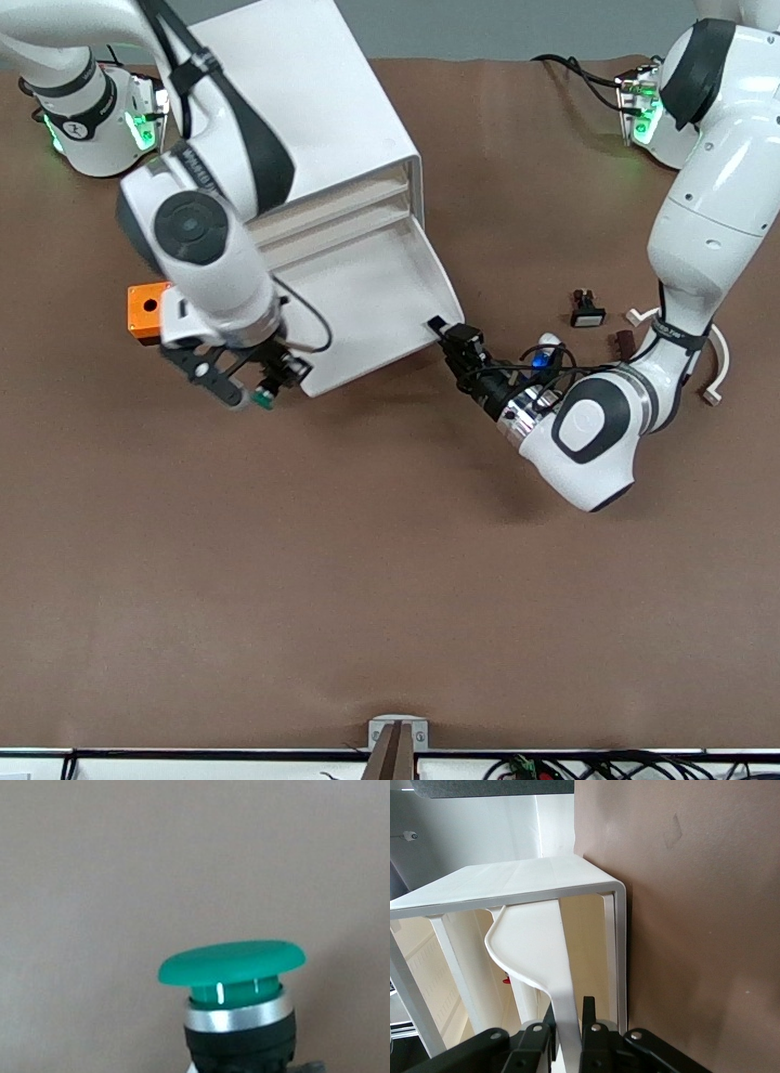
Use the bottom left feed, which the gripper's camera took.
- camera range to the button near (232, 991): 0.14 metres
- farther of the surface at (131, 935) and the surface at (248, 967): The surface at (131, 935)
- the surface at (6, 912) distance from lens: 0.34 metres
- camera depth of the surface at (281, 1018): 0.15 metres
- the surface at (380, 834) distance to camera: 0.29 metres
